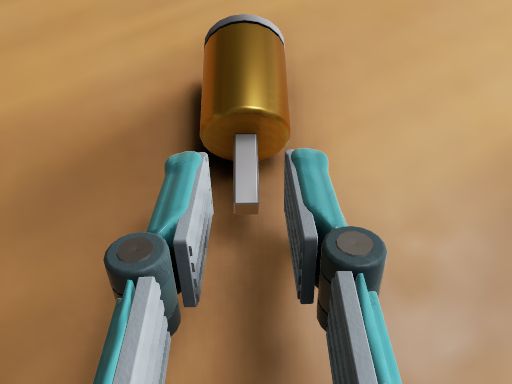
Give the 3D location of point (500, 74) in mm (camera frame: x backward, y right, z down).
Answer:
(-210, 117, -56)

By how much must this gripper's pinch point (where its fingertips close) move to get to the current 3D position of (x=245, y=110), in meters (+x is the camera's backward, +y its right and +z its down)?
(-0.018, -0.001, -0.033)

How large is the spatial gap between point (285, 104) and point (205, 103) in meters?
0.030

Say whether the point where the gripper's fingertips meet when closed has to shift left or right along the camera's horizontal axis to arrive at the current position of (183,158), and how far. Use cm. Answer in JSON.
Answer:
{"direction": "left", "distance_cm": 2.0}

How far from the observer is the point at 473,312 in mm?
156

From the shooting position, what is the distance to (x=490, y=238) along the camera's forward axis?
16.9cm

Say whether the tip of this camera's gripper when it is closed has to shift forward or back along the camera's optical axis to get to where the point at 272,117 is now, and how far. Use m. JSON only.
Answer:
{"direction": "forward", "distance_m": 0.021}

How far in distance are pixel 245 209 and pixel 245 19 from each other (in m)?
0.077

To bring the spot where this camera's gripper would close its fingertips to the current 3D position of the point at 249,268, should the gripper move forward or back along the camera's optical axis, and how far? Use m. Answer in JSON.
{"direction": "forward", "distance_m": 0.026}

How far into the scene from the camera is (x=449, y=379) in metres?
0.145

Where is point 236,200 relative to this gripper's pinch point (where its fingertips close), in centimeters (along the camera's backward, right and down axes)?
(-1.4, -0.4, -0.2)

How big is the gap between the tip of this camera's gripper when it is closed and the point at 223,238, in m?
0.035

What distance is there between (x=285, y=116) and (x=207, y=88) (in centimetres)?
3.2

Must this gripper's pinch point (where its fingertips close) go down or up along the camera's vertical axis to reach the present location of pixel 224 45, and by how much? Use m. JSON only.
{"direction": "up", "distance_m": 0.062}

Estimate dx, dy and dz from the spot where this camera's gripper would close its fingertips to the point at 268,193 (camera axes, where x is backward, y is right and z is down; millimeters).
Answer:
(-41, 8, -4)

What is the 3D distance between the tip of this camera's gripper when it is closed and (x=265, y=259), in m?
0.035

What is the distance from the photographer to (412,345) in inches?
5.90

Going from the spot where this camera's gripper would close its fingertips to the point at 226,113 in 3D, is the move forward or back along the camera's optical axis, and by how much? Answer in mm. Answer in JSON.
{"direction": "forward", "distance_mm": 19}

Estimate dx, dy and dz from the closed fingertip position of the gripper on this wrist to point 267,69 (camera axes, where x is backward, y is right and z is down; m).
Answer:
(-0.029, 0.007, -0.051)

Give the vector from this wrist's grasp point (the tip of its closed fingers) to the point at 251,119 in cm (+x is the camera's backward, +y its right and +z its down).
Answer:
(-2.1, 0.1, -3.1)
